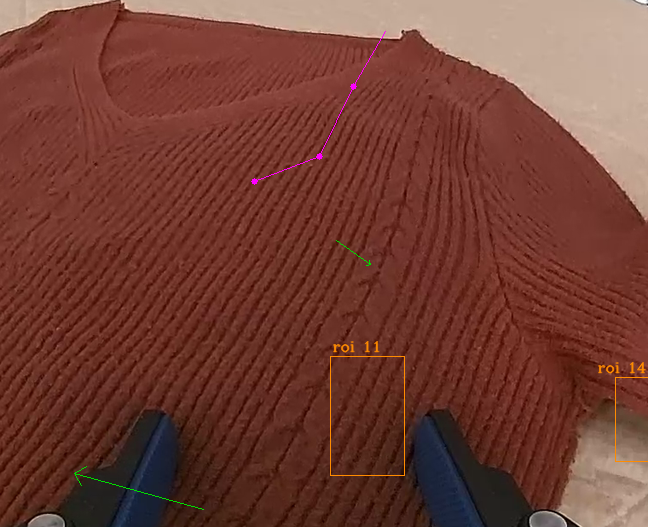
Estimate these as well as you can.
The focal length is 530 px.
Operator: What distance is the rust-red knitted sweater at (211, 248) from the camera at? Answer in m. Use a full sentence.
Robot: The photo places the rust-red knitted sweater at (211, 248) at a depth of 0.163 m.
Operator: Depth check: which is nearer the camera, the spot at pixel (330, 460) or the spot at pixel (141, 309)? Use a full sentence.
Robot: Depth-wise, of the spot at pixel (330, 460) and the spot at pixel (141, 309), the nearer is the spot at pixel (330, 460).
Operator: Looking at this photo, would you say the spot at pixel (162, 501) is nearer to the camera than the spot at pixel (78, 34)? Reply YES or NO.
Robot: YES
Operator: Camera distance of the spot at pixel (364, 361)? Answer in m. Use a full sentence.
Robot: The camera sees the spot at pixel (364, 361) at a depth of 0.136 m.
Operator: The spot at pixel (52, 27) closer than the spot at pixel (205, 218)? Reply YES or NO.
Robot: NO
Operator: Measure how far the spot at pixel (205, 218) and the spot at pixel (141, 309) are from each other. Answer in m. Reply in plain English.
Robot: Straight-line distance, the spot at pixel (205, 218) to the spot at pixel (141, 309): 0.042 m.
